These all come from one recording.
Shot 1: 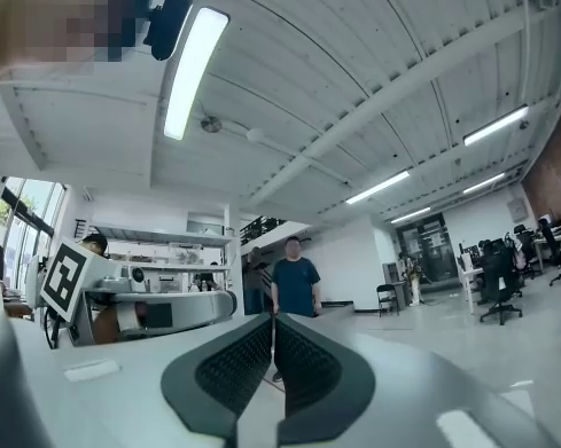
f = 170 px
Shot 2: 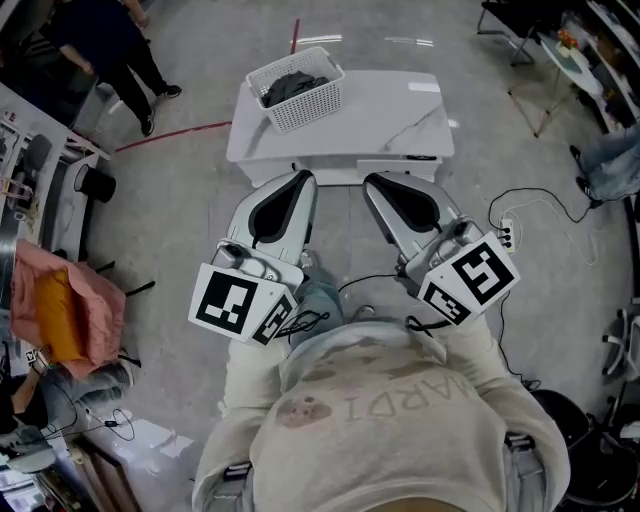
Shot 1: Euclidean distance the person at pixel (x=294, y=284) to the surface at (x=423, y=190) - 4.46 meters
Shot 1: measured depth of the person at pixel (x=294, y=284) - 2.04 meters
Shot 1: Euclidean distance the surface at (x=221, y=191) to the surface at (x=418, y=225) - 6.50 meters
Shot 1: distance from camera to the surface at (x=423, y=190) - 3.91 meters
